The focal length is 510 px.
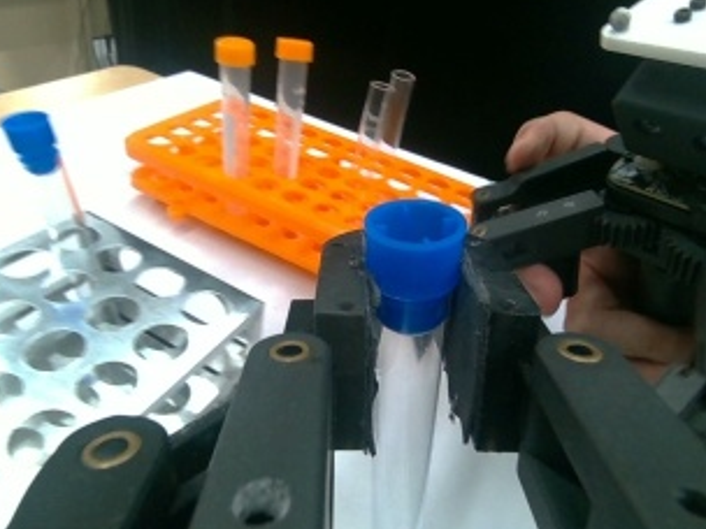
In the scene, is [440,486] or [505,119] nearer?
[440,486]

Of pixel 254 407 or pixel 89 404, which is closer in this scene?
pixel 254 407

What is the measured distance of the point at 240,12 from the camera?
4.183 ft

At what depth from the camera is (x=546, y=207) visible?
0.18 meters

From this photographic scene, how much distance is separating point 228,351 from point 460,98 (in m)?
1.00

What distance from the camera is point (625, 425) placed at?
0.06m

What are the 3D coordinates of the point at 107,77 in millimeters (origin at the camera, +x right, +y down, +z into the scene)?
(-290, -221, 594)

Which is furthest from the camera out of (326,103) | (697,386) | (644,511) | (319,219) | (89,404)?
(326,103)

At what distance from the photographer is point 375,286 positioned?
0.10 metres

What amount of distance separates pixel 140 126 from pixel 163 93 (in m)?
0.08

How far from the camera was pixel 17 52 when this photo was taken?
1.67 metres

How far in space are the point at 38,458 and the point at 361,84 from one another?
1153 mm

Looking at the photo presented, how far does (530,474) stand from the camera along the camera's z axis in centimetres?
7.7

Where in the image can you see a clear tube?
[407, 372]

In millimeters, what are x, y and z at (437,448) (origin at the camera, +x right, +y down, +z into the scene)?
(42, 91, 248)

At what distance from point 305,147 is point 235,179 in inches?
2.99

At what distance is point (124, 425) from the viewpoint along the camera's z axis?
6.1 centimetres

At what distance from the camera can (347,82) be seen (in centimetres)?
119.9
